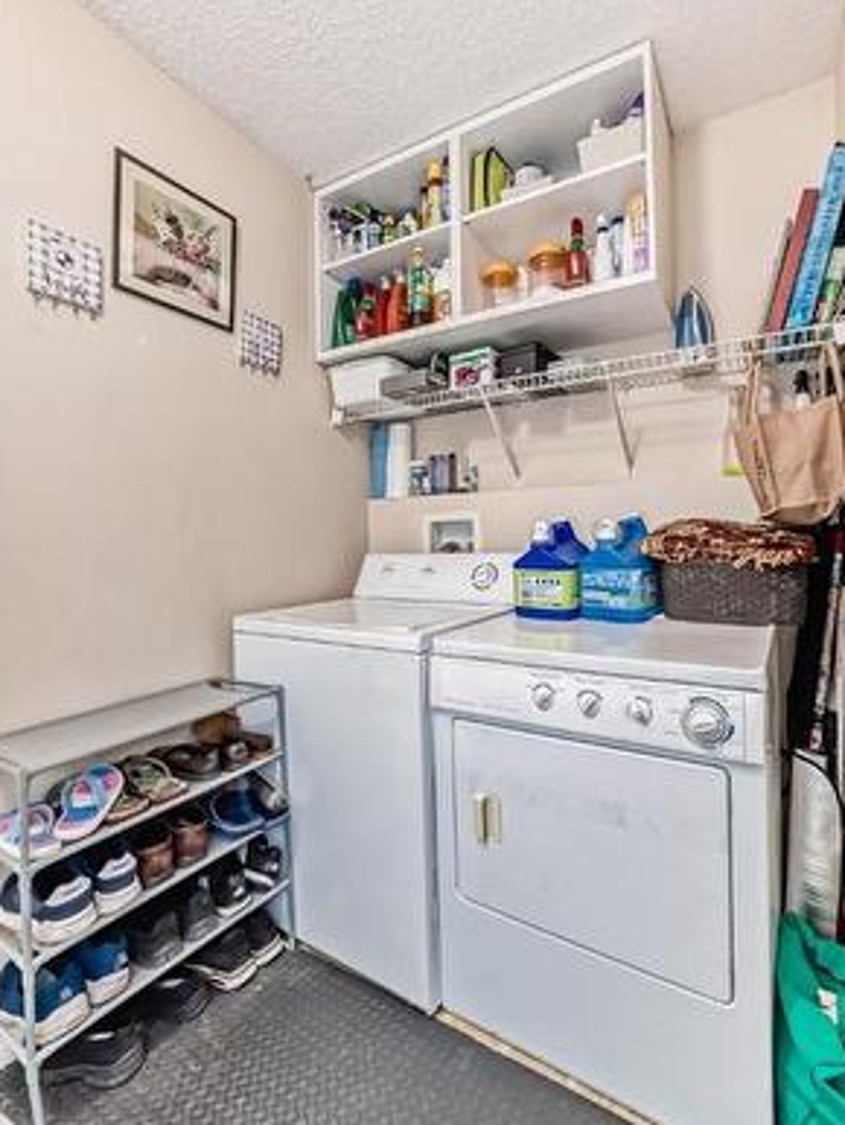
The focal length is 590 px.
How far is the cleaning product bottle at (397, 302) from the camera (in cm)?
204.1
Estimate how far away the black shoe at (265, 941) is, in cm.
159.2
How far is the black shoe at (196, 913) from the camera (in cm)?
145.3
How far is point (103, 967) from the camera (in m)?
1.24
